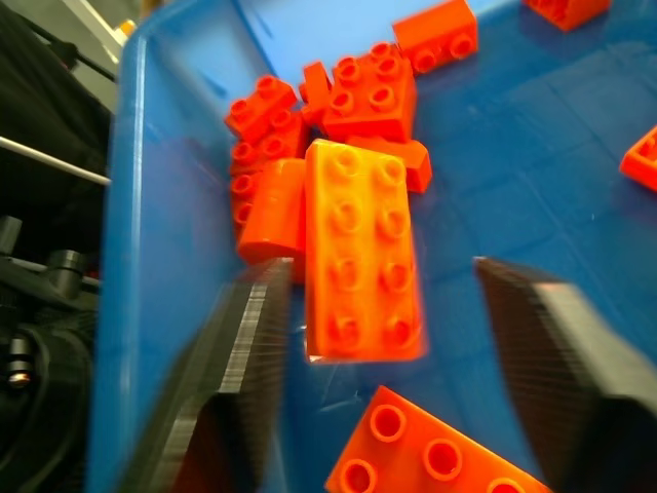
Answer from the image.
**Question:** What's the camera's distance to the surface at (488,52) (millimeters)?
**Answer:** That's 191 millimeters.

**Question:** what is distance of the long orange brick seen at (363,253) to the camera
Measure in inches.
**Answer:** It's roughly 4.5 inches from the lens.

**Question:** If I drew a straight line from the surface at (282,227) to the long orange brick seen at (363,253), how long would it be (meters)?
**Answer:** Just about 0.029 meters.

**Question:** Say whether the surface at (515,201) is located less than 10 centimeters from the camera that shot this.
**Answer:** No

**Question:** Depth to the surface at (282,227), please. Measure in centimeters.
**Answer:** Maybe 12.8 centimeters.

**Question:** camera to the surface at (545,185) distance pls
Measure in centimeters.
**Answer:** The surface at (545,185) sits about 14.5 centimeters away.

